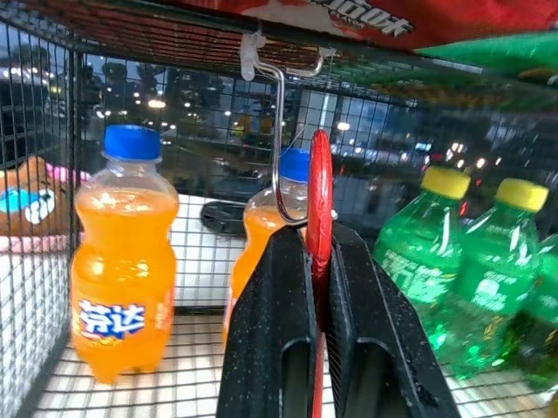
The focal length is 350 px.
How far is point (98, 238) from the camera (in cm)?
19.8
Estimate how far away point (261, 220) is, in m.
0.21
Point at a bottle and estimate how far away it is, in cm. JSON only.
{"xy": [126, 206], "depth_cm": 19.7}
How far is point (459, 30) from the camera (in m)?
0.10
